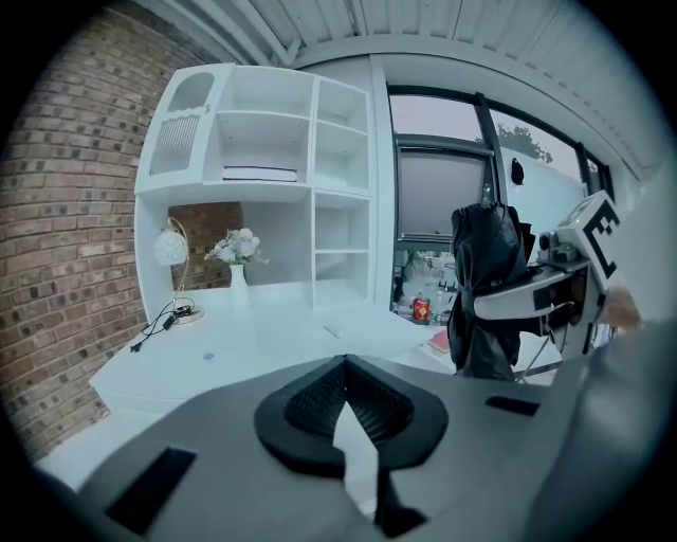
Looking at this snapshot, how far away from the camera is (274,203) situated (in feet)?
3.521

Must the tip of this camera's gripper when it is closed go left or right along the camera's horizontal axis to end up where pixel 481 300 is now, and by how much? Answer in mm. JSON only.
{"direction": "right", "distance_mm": 126}

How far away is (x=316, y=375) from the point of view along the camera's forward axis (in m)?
0.078

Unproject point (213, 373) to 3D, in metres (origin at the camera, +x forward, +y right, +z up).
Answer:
(0.268, -0.290, -0.224)

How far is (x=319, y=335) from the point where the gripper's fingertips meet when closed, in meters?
0.395

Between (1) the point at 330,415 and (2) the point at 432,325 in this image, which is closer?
(1) the point at 330,415

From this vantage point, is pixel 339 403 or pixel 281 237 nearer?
pixel 339 403

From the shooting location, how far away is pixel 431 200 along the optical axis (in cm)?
112.2

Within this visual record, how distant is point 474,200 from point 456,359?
1.531 meters

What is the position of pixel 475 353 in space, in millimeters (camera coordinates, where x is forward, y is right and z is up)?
(126, 138, -82)

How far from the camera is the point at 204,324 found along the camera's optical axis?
18.53 inches

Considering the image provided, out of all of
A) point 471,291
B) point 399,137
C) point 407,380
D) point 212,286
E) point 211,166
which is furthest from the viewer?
point 399,137

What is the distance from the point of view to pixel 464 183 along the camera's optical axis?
104.9cm

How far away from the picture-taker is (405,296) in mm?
1355

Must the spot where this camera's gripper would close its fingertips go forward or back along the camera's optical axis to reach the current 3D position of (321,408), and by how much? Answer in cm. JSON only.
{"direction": "back", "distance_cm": 3.7}

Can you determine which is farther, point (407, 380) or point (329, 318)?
point (329, 318)

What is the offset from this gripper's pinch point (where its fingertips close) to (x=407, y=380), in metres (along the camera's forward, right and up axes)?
(-0.042, 0.025, 0.000)

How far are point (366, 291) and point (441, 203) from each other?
1.013 metres

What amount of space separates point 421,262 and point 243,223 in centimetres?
148.2

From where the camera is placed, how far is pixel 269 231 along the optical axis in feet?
3.626

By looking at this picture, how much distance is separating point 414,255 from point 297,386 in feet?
4.470

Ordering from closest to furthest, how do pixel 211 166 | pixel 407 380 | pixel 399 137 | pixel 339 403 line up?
pixel 407 380 < pixel 339 403 < pixel 211 166 < pixel 399 137

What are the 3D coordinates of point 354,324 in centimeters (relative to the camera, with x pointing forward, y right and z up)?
(54.5, 4.7, -17.7)

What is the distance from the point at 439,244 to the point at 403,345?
973 millimetres

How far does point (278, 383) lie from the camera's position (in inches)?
2.64

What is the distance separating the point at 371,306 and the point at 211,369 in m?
0.627

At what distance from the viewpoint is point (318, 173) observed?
2.560 feet
